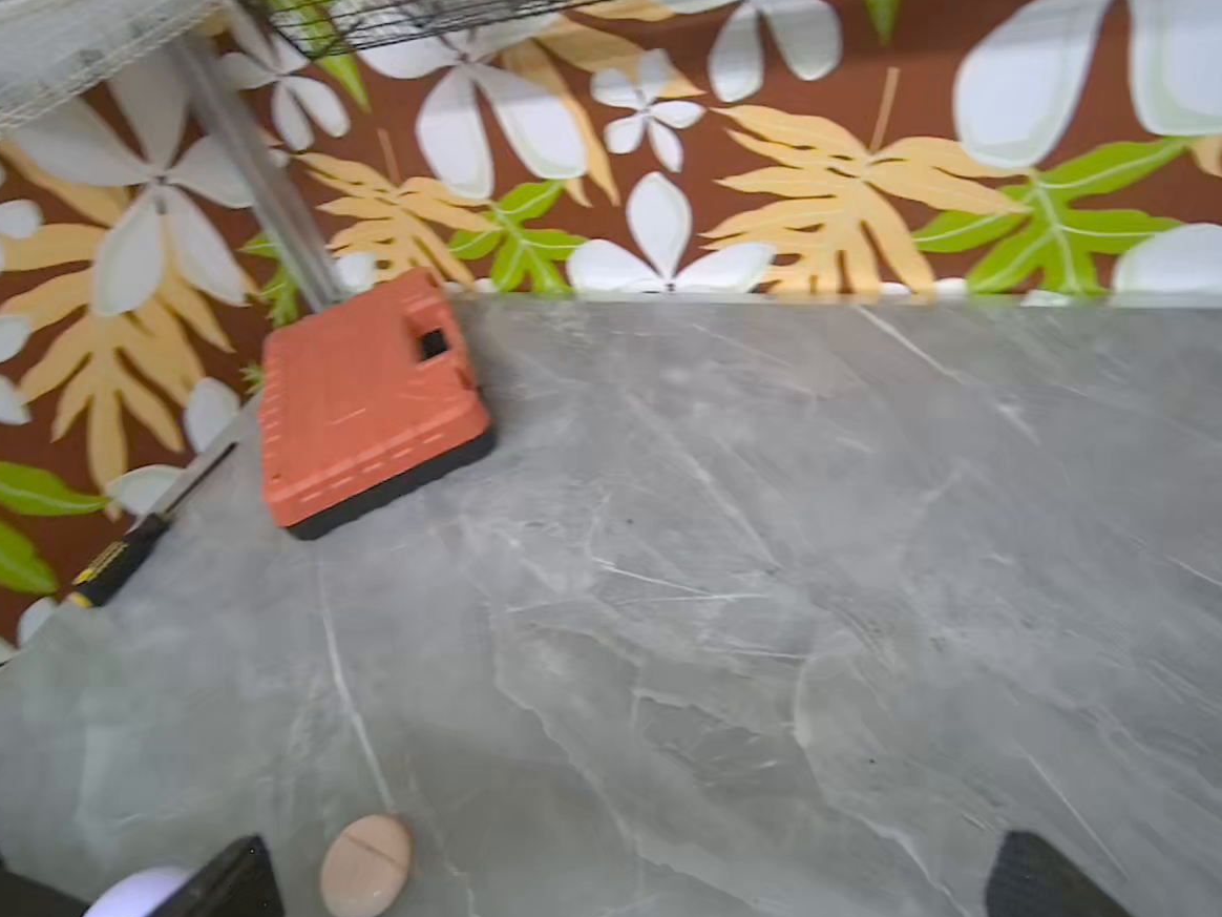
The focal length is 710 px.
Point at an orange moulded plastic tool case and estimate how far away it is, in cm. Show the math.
Location: (377, 417)
Opposite edges: (263, 449), (467, 356)
Apparent span = √((467 − 263)² + (449 − 356)²) = 224 px
True span ≈ 19.0 cm
Depth = focal length × true span ÷ apparent span = 710 × 19.0 ÷ 224 = 60.2 cm
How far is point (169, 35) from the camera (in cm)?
57.3
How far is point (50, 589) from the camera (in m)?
0.686
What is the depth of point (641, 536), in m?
0.514
